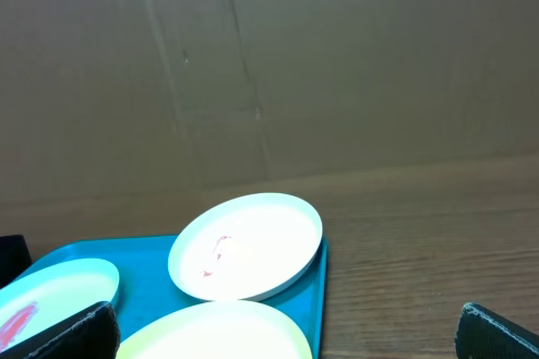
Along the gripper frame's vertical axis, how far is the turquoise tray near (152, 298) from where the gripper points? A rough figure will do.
202 millimeters down
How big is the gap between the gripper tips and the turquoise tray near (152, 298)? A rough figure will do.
351 millimeters
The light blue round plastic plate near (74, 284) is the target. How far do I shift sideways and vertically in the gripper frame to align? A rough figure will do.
270 millimeters left, 217 millimeters down
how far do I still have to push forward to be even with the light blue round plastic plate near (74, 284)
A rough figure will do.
284 millimeters
